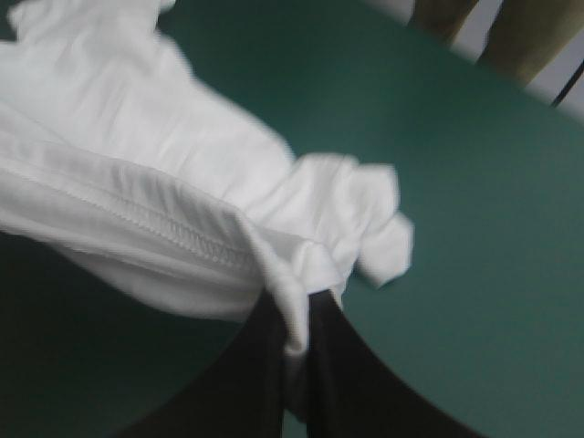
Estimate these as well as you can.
Prompt: Between the surface at (313, 304) and the surface at (213, 410), what's closest to the camera? Return JSON.
Response: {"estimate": "surface at (213, 410)"}

Prompt: Depth to the surface at (323, 350), please. In m, please. Return JSON.
Response: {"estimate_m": 0.09}

Prompt: what depth is the surface at (234, 356) at
In m, please. Return JSON.
Response: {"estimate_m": 0.08}

Prompt: Would you say the surface at (351, 351) is behind the surface at (234, 422), depth-wise, from the camera's view? Return JSON.
Response: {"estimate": true}

Prompt: Can you tell how far the surface at (406, 408) is from the camera? In m, please. Return JSON.
Response: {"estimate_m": 0.07}

